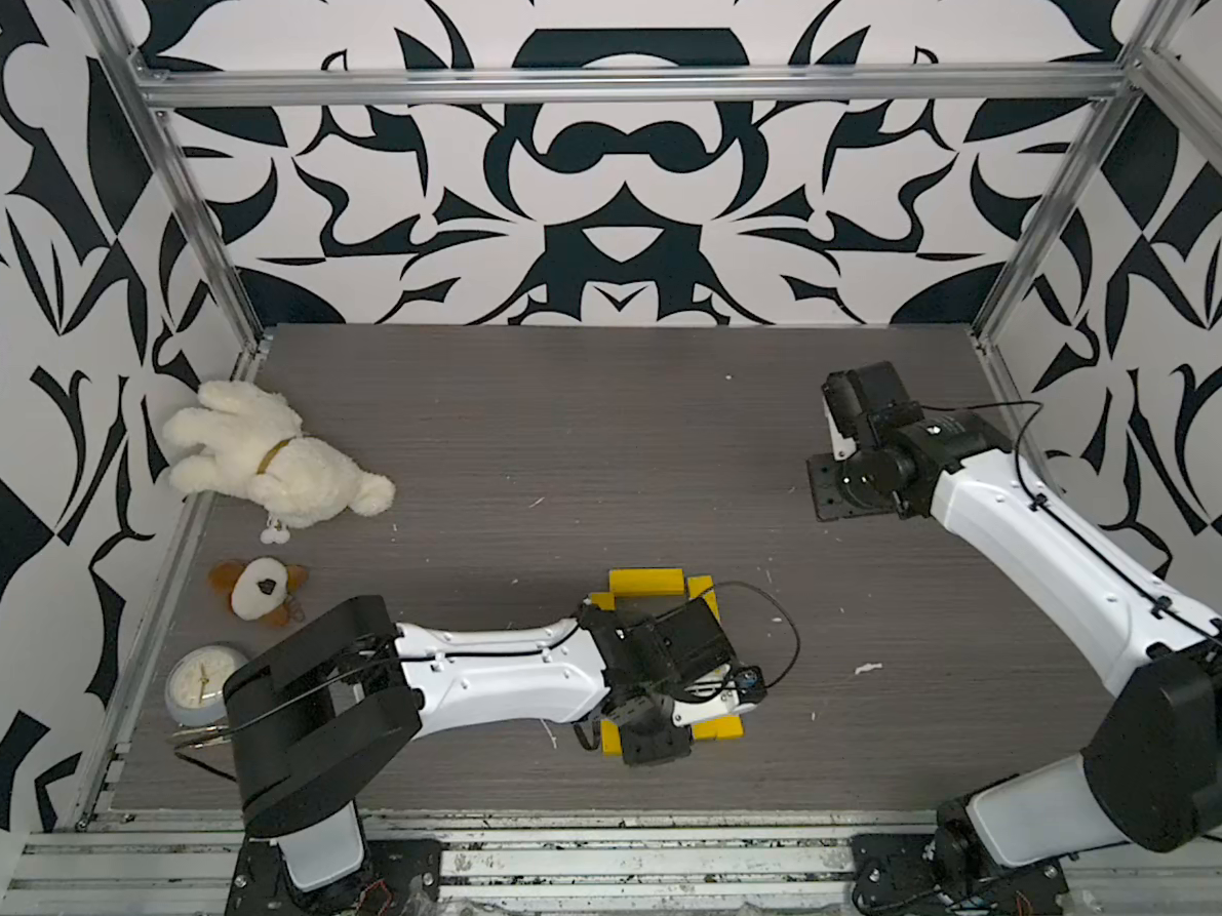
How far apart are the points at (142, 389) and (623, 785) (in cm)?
75.0
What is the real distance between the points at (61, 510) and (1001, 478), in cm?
91.7
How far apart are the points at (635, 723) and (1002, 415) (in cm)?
79.0
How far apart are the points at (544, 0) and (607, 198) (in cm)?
28.6
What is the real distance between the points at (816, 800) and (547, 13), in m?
0.914
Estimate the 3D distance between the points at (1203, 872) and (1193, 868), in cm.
0.9
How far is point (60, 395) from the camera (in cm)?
83.2
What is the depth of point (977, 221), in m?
1.127
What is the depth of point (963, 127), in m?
1.017
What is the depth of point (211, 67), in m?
0.935
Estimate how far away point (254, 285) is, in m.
1.193
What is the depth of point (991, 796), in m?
0.636
